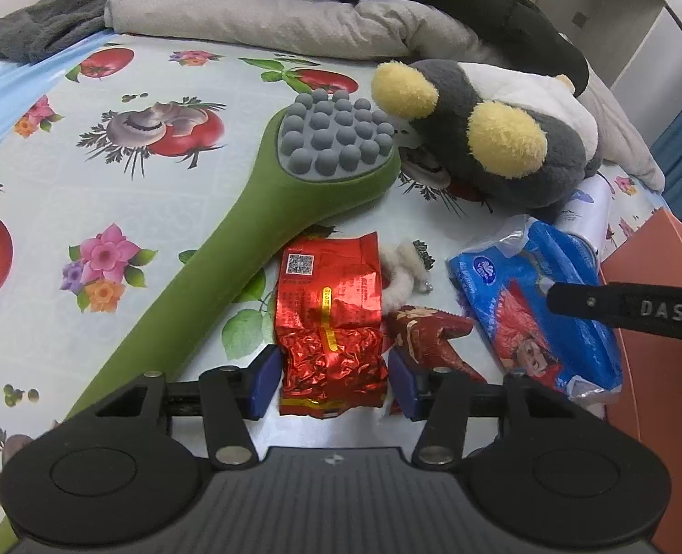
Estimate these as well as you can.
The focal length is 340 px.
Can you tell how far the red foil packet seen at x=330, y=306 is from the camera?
Approximately 17.5 cm.

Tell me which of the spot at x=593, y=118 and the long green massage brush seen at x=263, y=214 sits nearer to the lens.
The long green massage brush seen at x=263, y=214.

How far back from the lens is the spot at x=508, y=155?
Approximately 19.1 cm.

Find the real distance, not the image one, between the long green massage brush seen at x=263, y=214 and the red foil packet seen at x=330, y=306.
Approximately 6.2 cm.

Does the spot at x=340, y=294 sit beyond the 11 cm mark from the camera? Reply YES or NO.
YES.

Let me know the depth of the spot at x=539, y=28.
Approximately 31.2 cm.

